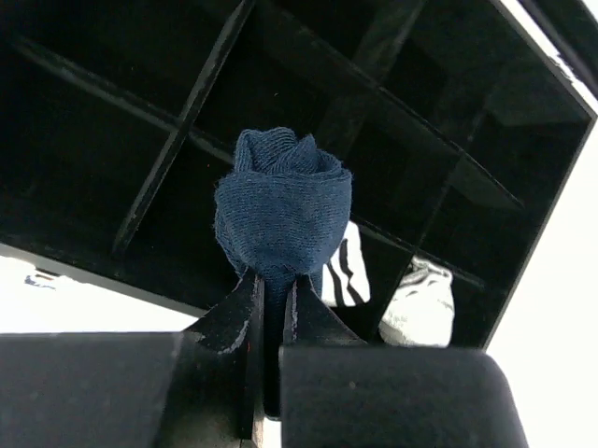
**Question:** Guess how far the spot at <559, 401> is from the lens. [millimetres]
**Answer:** 476

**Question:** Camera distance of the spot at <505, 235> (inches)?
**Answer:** 11.7

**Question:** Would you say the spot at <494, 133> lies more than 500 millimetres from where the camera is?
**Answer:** no

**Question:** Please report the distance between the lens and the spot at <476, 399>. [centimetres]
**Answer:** 3.0

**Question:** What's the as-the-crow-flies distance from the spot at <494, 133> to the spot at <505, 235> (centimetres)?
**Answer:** 8.7

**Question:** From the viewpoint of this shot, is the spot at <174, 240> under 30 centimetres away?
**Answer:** yes

